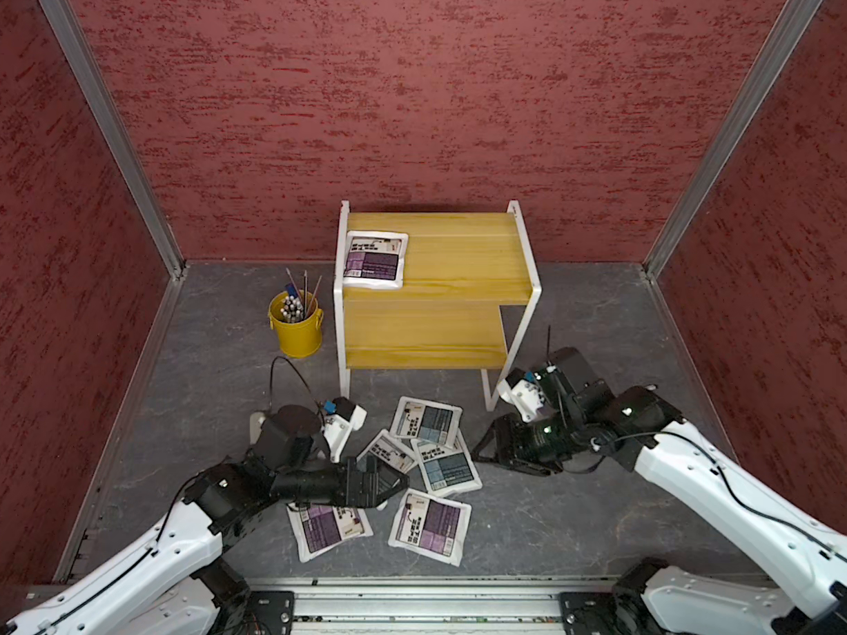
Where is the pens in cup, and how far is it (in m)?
(295, 309), 0.925 m
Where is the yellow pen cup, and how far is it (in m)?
(302, 339), 1.027 m
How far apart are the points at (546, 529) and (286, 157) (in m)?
0.862
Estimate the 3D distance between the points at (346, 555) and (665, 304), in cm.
95.1
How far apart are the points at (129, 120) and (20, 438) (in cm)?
61.3
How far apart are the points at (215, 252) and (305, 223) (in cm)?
25.9
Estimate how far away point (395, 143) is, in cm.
101.0
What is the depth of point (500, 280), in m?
0.746
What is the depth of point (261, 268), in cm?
122.6
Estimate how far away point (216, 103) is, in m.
0.952
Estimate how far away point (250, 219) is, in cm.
117.1
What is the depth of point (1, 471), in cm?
71.8
